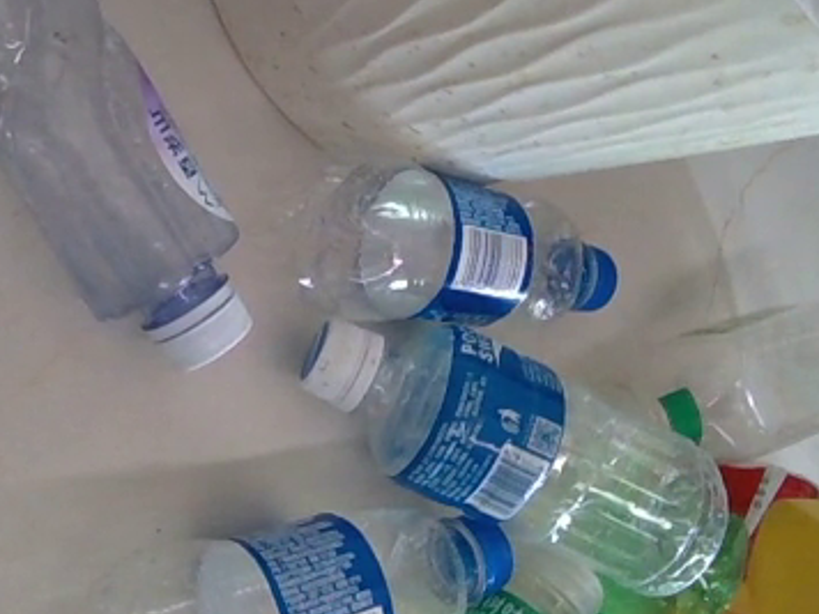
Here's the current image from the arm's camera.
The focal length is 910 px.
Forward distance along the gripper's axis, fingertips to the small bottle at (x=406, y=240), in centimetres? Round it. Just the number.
21

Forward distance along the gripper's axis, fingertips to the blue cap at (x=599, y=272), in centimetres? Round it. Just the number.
27

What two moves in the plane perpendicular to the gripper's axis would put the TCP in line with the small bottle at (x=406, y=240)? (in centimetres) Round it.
4 to the right, 7 down

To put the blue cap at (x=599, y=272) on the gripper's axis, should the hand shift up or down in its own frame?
down

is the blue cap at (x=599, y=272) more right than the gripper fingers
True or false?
true

